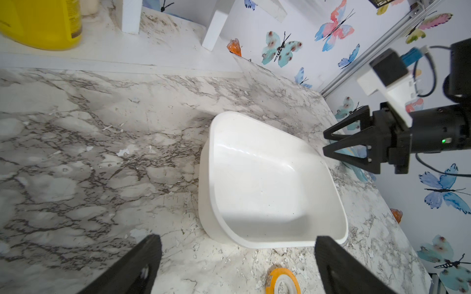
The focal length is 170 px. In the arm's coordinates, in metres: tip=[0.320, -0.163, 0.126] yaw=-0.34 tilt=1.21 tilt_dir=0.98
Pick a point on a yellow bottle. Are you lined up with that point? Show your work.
Yellow bottle: pixel (43, 23)
Going straight down, the gripper lands at: (178, 264)
Error right in the image ≈ -0.185 m
Error up in the image ≈ 0.170 m
Image right, in the arm's axes = (cos(yaw), sin(yaw)) = (cos(-0.34), sin(-0.34)) = (0.943, -0.333)
Image up, in the arm's axes = (-sin(yaw), cos(yaw)) = (0.333, 0.943)
Move = error right · image right + error up · image up = -0.185 · (0.943, -0.333) + 0.170 · (0.333, 0.943) = (-0.118, 0.222) m
Goal = tip + move = (0.320, -0.163) + (-0.118, 0.222) = (0.202, 0.059) m
Length of the move = √((-0.118)² + 0.222²) = 0.251 m
Lined up (within 0.02 m)? 0.251 ≥ 0.02, so no
